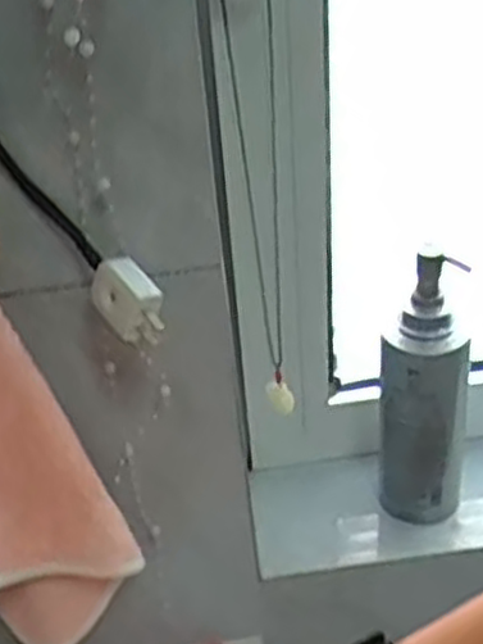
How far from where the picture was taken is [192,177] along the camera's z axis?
55.3 cm

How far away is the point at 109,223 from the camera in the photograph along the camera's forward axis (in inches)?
21.85

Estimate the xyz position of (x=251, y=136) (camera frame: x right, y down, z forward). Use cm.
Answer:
(0.6, -11.4, 58.1)

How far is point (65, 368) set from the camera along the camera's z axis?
62.2 centimetres

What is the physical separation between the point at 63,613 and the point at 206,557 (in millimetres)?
138

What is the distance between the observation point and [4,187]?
1.785 ft

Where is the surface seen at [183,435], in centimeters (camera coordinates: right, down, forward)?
(-4.5, 8.9, 72.6)

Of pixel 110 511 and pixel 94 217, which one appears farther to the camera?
pixel 110 511

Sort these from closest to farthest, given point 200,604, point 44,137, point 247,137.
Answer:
point 44,137, point 247,137, point 200,604

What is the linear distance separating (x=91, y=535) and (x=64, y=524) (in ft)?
0.074

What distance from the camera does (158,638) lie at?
774mm

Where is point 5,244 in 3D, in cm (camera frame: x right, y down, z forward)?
(-14.6, -4.8, 57.7)

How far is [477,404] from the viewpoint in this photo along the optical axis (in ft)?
2.757

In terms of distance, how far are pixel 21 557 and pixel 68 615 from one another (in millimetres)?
95

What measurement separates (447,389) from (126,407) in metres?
0.239

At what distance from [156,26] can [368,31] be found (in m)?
0.139

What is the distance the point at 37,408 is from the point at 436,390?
0.984 feet

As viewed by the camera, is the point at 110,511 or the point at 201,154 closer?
the point at 201,154

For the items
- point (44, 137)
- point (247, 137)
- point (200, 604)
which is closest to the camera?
point (44, 137)

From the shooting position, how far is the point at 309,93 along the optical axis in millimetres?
611

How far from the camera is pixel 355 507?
0.861 metres

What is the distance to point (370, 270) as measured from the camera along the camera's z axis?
108.0cm
